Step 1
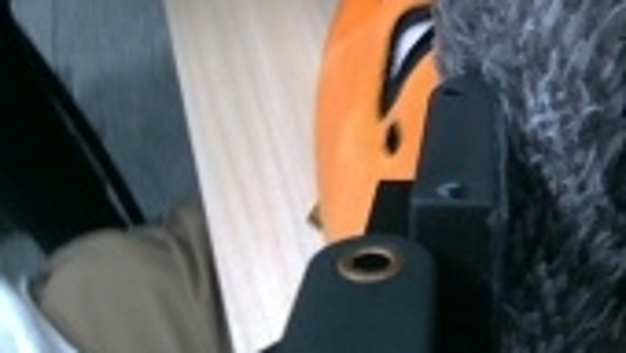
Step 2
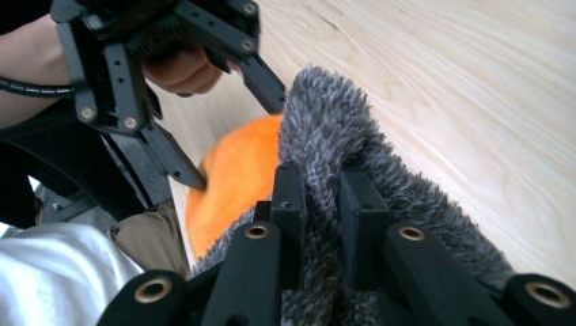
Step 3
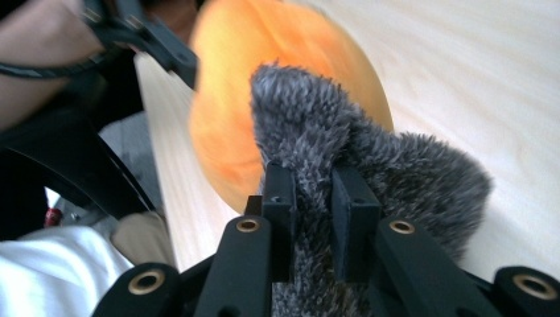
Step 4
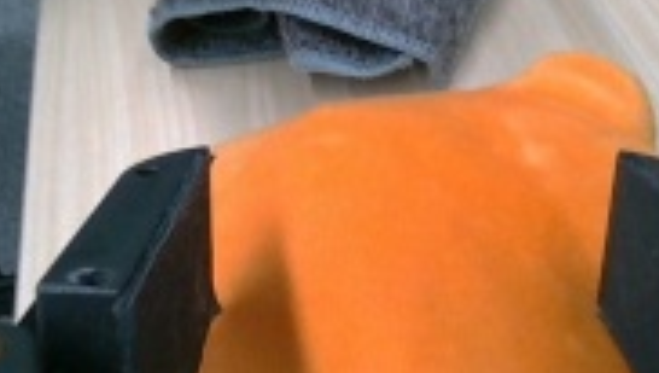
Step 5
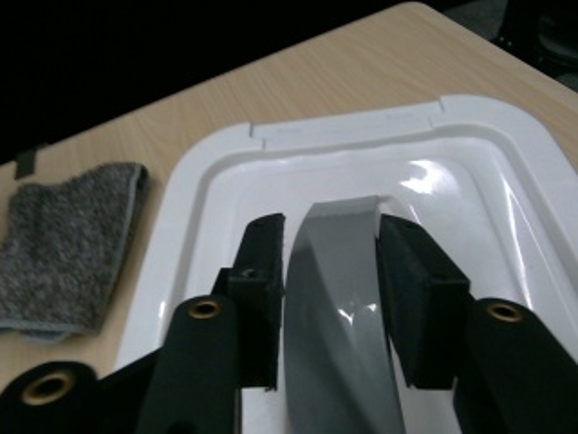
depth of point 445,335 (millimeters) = 71
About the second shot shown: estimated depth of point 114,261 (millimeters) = 322
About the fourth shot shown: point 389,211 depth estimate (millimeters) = 95
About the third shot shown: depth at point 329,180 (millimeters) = 89
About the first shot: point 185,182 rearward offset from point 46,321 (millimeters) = 962
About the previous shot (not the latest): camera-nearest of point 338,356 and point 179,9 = point 338,356
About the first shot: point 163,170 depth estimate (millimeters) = 1370
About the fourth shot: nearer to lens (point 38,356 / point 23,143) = point 38,356
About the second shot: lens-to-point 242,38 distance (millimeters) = 157
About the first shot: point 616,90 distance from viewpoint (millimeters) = 86
